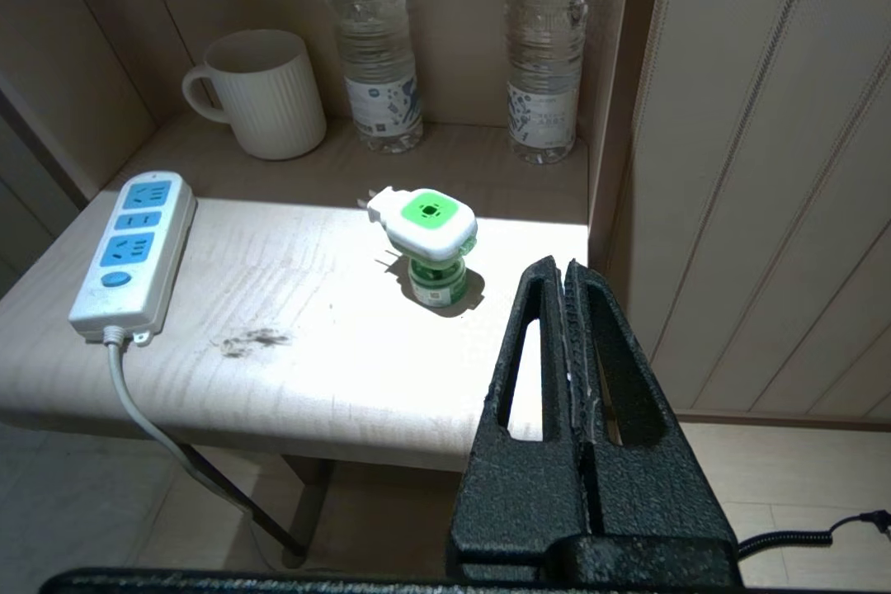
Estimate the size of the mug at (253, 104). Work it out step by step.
Physical size ≈ 11.6 cm
Opposite edges: (234, 33), (269, 159)
Apparent size = √((269 − 234)² + (159 − 33)²) = 131 px
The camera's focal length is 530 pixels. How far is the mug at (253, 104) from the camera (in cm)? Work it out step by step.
Depth = focal length × physical size / apparent size = 530 × 11.6 / 131 = 46.9 cm
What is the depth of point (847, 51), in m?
0.47
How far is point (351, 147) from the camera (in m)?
0.52
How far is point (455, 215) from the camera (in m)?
0.34
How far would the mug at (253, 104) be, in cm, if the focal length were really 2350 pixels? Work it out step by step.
Depth = focal length × physical size / apparent size = 2350 × 11.6 / 131 = 208.1 cm
